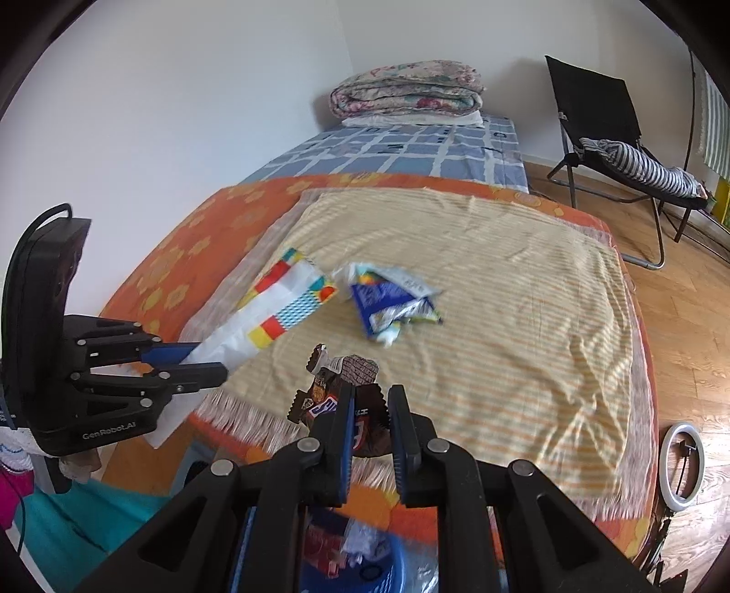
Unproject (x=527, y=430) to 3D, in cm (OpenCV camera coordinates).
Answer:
(15.5, 10.8, 22.3)

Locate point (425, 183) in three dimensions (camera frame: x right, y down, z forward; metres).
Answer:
(0.132, -0.303, 0.572)

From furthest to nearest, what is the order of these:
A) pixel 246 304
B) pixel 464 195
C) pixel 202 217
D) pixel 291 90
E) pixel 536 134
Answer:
pixel 536 134 > pixel 291 90 > pixel 202 217 > pixel 464 195 > pixel 246 304

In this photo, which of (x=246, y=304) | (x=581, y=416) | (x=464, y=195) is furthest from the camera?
(x=464, y=195)

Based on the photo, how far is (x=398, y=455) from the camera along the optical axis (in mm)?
78

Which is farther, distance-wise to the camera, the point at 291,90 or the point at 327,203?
the point at 291,90

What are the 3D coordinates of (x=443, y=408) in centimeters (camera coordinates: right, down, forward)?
(7.4, 8.7, 25.5)

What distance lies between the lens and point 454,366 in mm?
281

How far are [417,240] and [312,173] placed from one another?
57.2 centimetres

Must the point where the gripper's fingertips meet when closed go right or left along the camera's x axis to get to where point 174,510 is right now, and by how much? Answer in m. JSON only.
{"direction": "left", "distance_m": 0.047}

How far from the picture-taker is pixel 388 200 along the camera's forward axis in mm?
503

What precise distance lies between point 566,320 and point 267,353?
0.379m

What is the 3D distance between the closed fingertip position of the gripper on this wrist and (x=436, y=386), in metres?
0.160

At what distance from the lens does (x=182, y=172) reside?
0.711 m

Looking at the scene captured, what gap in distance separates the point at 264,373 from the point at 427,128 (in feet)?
4.008

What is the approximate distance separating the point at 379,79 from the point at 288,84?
435 millimetres

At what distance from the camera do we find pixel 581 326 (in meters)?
0.283

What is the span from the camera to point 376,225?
457 millimetres

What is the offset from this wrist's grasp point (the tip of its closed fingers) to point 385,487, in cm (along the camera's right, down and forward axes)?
(1.5, 11.8, 9.3)

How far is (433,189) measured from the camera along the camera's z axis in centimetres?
50.3

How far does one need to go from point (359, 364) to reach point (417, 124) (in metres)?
1.351

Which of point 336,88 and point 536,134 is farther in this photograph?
point 536,134

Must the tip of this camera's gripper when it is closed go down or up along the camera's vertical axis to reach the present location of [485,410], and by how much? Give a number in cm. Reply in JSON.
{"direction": "down", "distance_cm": 5.3}

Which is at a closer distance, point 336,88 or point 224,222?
point 224,222

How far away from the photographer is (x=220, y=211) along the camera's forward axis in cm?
70.2

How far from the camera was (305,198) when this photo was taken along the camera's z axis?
578 mm

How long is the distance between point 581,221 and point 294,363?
61.3cm
